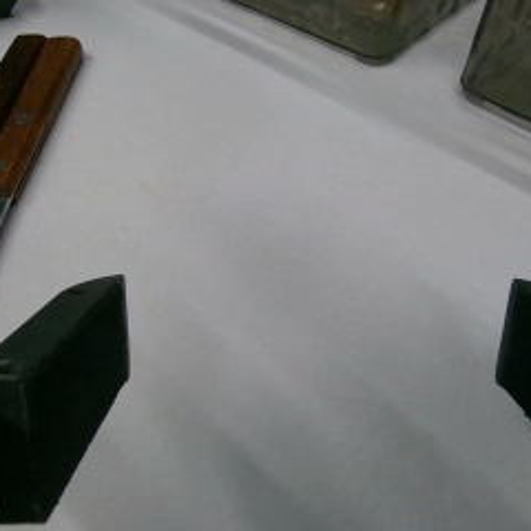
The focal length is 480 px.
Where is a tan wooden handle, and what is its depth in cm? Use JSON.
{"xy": [9, 160], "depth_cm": 17.4}
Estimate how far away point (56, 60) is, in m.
0.21
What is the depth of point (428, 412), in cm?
12.2
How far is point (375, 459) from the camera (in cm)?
11.6
